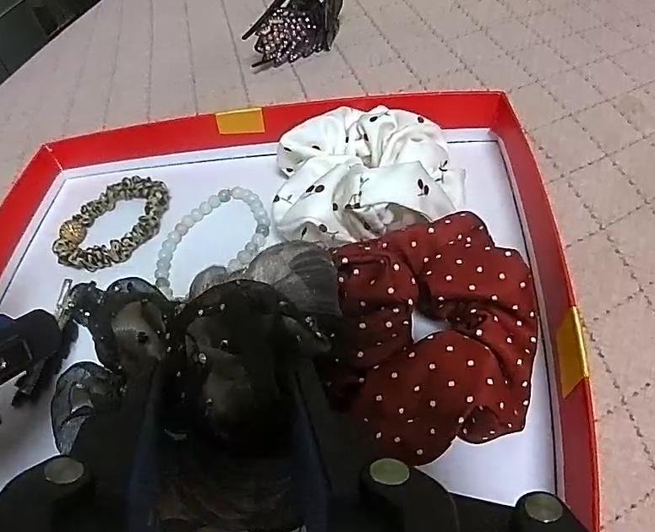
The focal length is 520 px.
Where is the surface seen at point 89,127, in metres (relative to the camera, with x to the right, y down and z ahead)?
(-0.168, -0.099, 0.334)

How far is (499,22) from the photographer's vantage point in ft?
1.080

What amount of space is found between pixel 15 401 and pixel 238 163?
0.524 feet

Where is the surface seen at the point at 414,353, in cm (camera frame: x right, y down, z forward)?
(2.5, 2.5, 14.6)

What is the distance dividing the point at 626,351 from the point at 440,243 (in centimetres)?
9.1

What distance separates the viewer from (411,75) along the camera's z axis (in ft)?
0.995

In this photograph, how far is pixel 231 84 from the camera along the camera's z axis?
1.088ft

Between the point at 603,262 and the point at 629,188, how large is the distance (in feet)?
0.168

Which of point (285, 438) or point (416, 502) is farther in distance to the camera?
point (285, 438)

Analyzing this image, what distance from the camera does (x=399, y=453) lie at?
13.5 centimetres

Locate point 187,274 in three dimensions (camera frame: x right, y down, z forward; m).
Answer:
(-0.061, 0.004, 0.221)

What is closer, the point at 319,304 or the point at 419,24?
the point at 319,304

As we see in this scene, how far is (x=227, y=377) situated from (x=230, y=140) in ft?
0.584

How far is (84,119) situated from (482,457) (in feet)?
1.124

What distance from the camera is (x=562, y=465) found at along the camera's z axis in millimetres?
144

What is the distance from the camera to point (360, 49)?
332 millimetres

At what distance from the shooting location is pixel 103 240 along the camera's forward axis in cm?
24.1

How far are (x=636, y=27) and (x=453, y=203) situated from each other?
269 mm

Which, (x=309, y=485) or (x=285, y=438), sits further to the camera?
(x=285, y=438)

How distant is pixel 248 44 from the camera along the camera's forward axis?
36.4 cm

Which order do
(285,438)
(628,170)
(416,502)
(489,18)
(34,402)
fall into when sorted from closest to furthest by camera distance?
(416,502), (285,438), (34,402), (628,170), (489,18)

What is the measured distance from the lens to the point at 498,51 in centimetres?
30.8

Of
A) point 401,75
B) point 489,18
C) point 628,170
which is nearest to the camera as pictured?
point 628,170
